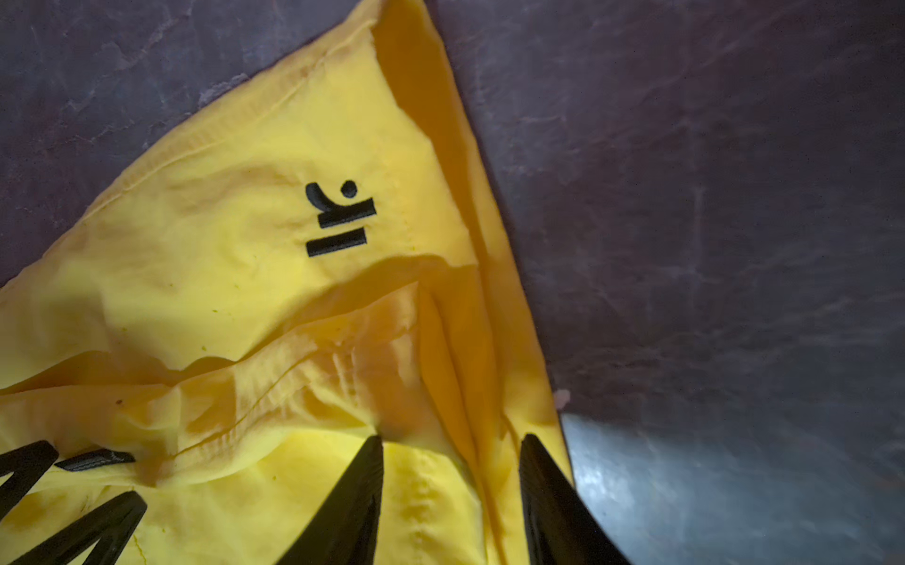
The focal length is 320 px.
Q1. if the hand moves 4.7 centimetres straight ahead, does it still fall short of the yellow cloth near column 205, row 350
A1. Yes

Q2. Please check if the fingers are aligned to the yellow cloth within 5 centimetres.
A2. No

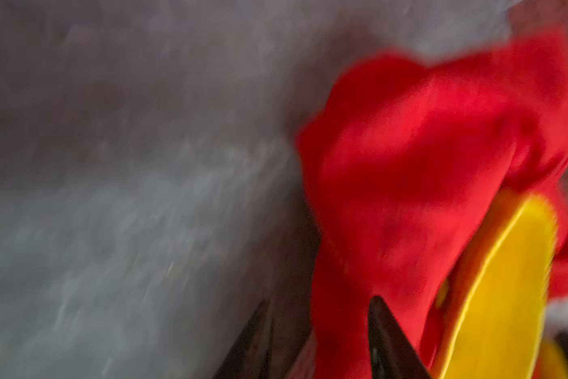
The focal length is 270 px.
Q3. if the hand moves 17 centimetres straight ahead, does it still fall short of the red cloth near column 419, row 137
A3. No

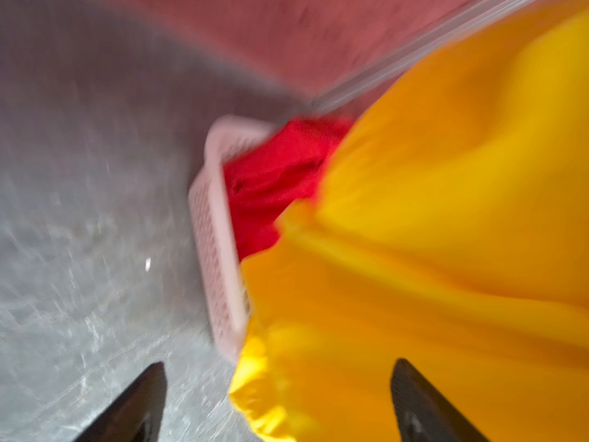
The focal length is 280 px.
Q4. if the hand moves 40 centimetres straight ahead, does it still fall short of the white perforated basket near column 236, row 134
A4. No

